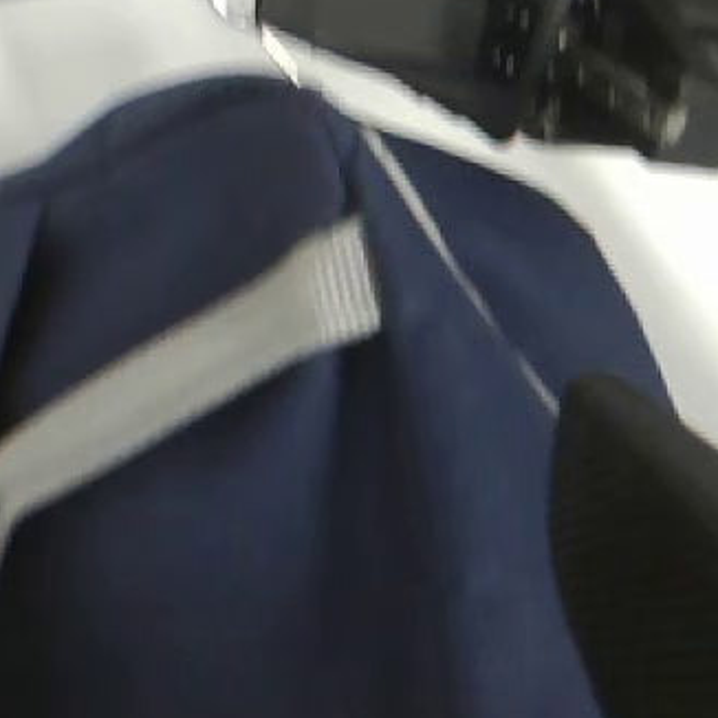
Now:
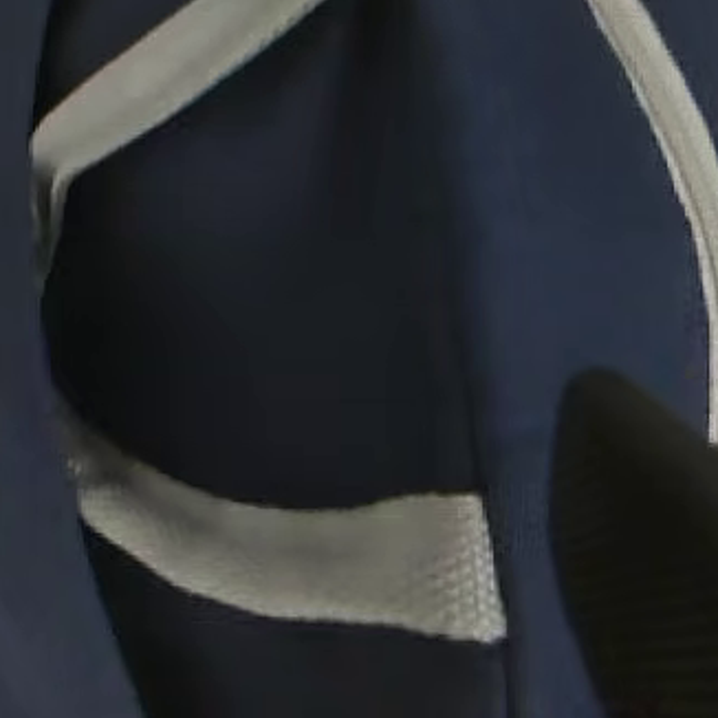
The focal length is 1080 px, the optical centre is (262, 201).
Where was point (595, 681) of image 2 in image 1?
on the gripper
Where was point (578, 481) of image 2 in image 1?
on the gripper
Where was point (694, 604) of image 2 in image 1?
on the gripper
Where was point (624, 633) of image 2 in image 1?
on the gripper
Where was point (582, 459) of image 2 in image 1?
on the gripper
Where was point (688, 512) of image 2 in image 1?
on the gripper
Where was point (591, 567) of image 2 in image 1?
on the gripper
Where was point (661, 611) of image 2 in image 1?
on the gripper
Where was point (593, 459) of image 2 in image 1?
on the gripper
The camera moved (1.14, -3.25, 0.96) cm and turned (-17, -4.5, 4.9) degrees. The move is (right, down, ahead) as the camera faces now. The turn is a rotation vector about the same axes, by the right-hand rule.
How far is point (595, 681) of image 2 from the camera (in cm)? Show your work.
Match in image 1: it moves with the camera, so can't triangulate
Depth by eye ≈ 10.9 cm
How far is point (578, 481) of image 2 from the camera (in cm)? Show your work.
Match in image 1: it moves with the camera, so can't triangulate
Depth by eye ≈ 11.3 cm
